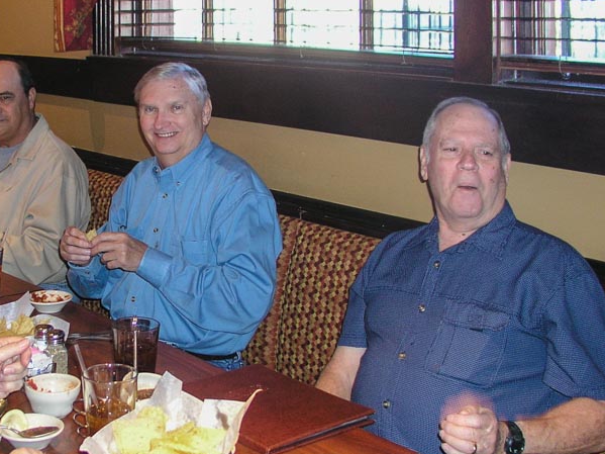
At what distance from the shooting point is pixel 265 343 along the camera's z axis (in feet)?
9.88

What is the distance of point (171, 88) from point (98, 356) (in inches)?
42.2

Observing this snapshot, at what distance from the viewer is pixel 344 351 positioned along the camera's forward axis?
239 centimetres

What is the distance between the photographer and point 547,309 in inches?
80.2

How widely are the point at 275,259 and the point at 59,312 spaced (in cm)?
65

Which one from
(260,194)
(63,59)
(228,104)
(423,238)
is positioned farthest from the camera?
(63,59)

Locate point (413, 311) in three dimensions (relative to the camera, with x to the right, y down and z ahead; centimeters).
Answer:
(26, 20, 221)

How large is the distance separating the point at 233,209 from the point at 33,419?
1.10m

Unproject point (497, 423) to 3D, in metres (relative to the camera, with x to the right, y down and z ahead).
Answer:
(0.38, 0.38, 1.82)

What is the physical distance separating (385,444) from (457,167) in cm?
75

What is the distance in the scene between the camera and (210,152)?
2.89 m

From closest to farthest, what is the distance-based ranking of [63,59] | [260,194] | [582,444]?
[582,444] → [260,194] → [63,59]

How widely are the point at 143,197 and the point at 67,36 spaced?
5.03 feet

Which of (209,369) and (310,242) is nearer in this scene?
(209,369)

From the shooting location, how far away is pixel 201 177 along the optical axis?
2822 mm

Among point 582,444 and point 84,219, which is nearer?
point 582,444

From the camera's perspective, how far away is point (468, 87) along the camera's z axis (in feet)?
8.64

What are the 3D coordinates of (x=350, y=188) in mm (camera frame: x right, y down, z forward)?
(159, -126, 3034)

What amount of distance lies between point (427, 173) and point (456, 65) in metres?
0.51

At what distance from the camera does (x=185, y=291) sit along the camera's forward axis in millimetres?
2584

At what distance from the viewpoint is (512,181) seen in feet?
8.44

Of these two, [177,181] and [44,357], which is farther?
[177,181]

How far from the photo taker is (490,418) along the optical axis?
5.78ft
